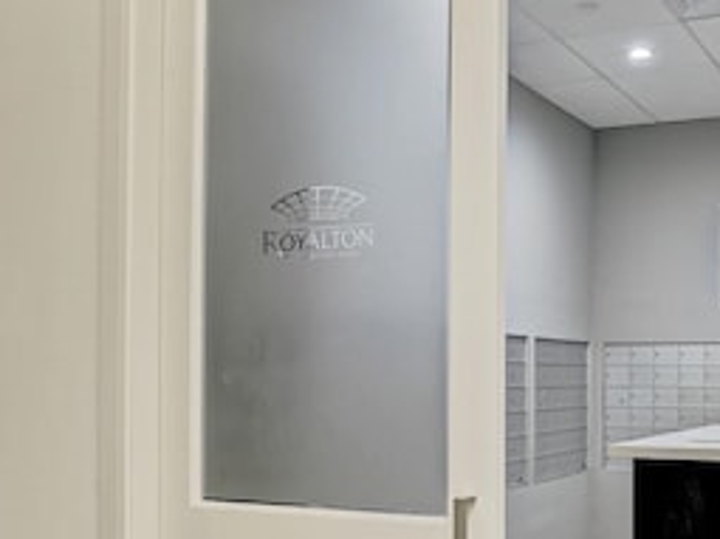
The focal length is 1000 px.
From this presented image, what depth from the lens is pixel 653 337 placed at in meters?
6.05

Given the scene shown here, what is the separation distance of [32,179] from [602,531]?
181 inches

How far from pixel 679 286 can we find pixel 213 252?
14.3 feet

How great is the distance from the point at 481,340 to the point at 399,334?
0.20m

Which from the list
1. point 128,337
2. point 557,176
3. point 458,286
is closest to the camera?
point 458,286

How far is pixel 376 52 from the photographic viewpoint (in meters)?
2.13

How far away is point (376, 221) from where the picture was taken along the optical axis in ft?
6.84

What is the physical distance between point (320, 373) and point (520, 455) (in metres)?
3.31

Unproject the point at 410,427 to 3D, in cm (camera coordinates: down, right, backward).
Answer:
(32, 10, -200)

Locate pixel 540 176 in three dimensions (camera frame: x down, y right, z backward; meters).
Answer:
(-0.52, 1.02, -5.58)

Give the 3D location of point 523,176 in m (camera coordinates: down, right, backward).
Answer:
(-0.50, 0.89, -5.36)

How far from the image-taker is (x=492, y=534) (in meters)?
1.87

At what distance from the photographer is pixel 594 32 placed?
4496 mm

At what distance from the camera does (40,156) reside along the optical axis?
2478mm

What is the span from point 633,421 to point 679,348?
0.55 metres

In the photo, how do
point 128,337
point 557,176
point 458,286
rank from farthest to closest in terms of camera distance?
point 557,176 → point 128,337 → point 458,286

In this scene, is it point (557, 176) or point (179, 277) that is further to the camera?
point (557, 176)

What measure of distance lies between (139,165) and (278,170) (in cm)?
31

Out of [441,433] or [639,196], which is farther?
[639,196]

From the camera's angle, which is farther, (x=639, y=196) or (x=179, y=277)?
(x=639, y=196)

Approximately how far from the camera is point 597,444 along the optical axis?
6172 mm

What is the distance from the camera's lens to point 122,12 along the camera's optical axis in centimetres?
236

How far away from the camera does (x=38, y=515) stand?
94.5 inches
